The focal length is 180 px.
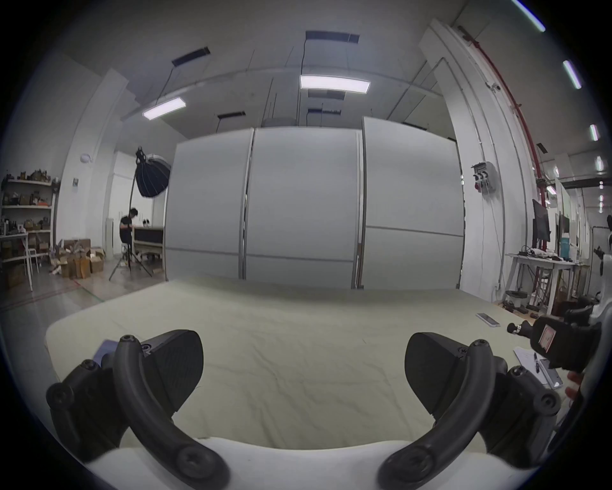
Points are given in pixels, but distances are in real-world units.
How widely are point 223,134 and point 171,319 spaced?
1746mm

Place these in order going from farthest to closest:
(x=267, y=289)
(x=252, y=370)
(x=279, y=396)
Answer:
(x=267, y=289)
(x=252, y=370)
(x=279, y=396)

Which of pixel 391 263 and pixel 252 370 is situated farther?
pixel 391 263

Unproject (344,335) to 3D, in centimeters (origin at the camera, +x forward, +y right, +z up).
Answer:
(56.1, 13.1, -30.5)

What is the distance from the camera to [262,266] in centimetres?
155.1

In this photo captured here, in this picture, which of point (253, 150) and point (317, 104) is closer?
point (253, 150)

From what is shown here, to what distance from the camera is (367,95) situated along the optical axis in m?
4.489

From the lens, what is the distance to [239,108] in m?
5.289

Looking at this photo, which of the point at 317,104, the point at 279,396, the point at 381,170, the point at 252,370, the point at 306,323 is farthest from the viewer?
the point at 317,104

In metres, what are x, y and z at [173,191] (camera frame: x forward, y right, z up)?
(1.547, -1.412, 0.577)

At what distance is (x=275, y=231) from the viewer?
1532 mm

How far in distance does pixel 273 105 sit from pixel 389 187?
6.318 m

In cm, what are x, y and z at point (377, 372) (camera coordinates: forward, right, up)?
(36.7, 18.2, -32.5)

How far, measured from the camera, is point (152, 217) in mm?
5458

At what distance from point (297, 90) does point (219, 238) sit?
580.8 cm

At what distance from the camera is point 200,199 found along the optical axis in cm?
153.8

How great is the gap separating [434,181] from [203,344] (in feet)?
6.887

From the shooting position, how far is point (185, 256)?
157.4cm

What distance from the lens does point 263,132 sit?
1.492 m

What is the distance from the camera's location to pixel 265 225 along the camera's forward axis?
5.029 ft

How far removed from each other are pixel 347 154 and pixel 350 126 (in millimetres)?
6865

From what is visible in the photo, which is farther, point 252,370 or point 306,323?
point 306,323

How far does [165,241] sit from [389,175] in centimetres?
236.4
